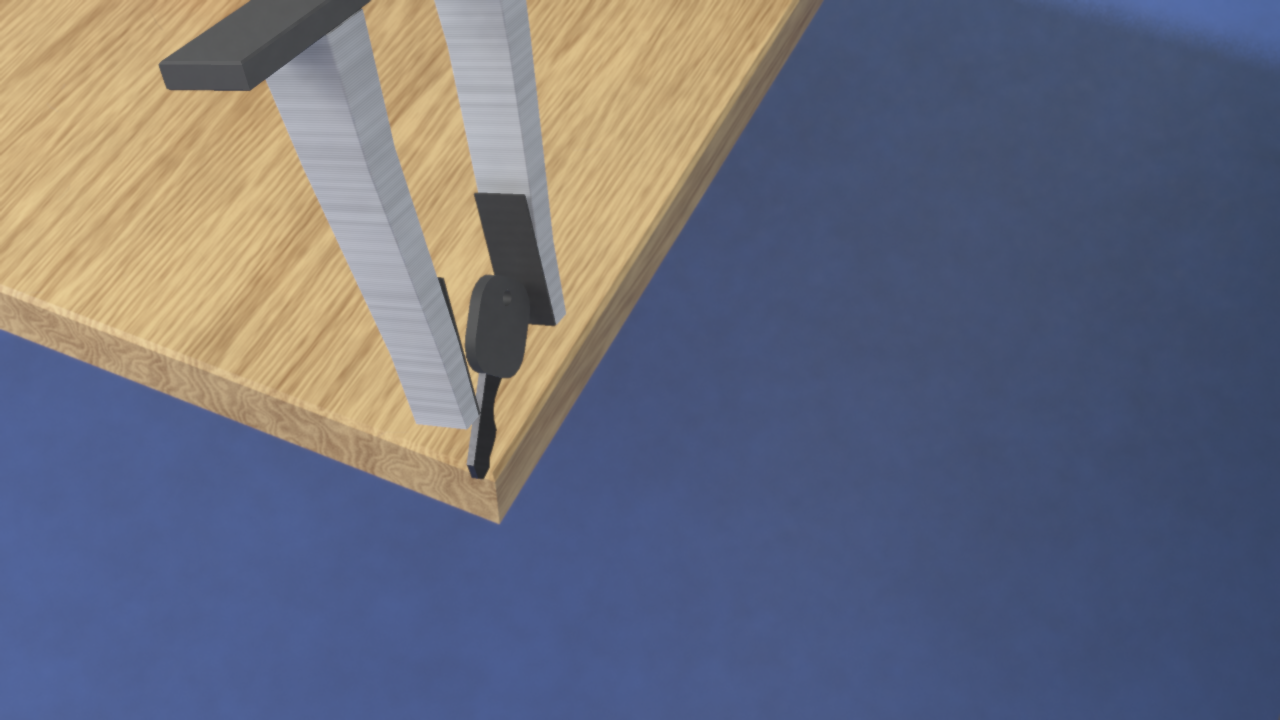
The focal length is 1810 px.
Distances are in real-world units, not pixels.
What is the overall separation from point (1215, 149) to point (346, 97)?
4.780 feet

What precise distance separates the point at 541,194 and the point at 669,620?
0.952 m

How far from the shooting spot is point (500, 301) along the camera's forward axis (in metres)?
0.440

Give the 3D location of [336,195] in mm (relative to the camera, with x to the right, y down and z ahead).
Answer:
(-64, -35, 384)

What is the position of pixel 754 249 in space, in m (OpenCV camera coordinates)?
(0.101, -0.098, 1.606)

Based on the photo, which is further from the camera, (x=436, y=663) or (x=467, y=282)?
(x=436, y=663)

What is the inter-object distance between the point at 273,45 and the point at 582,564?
1.075m

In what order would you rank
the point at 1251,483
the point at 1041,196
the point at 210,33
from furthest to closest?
the point at 1041,196 > the point at 1251,483 > the point at 210,33

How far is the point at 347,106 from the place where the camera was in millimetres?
366

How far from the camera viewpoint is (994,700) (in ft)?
4.327

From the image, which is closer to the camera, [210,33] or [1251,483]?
[210,33]

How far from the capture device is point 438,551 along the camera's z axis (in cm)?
140.2

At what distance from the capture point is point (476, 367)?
0.434 m

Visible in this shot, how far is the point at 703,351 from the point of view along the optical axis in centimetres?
153.1

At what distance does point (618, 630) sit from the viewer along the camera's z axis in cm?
135.7

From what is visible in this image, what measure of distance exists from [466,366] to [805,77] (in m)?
1.377

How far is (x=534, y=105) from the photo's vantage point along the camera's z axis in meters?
0.434

